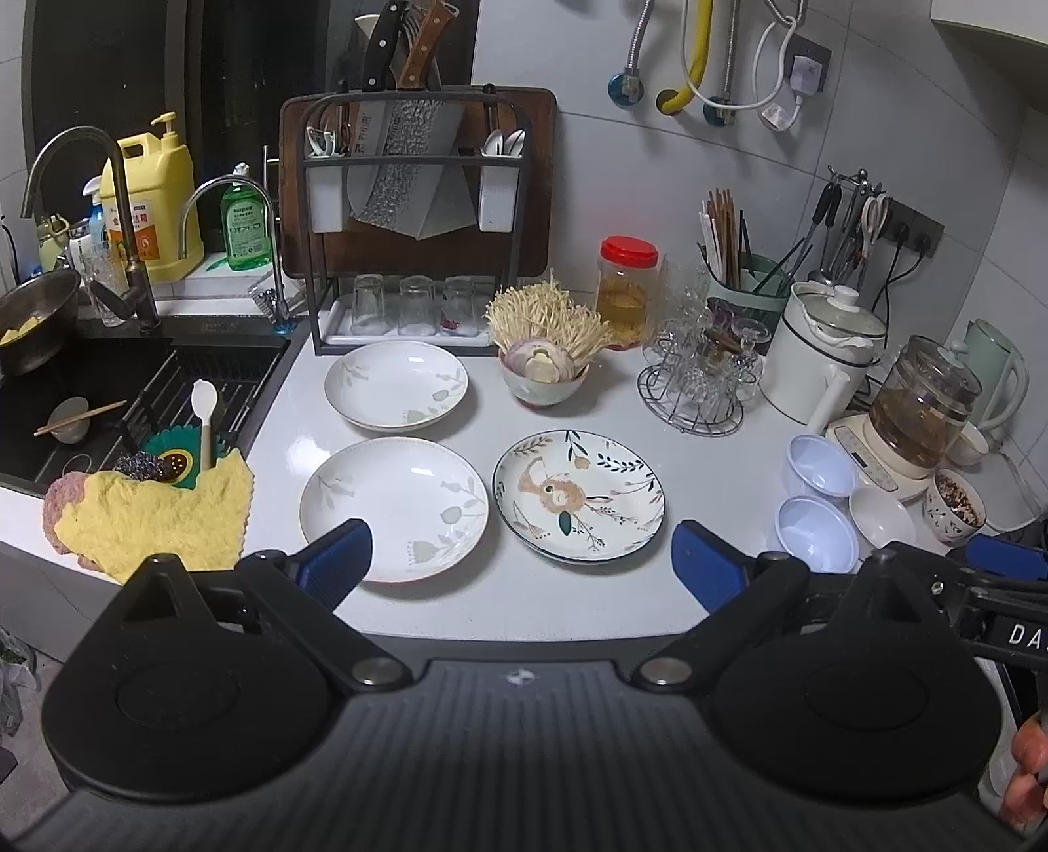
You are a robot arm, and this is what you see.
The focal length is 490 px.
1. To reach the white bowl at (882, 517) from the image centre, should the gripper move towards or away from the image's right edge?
towards
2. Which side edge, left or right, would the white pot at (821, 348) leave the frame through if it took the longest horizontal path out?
left
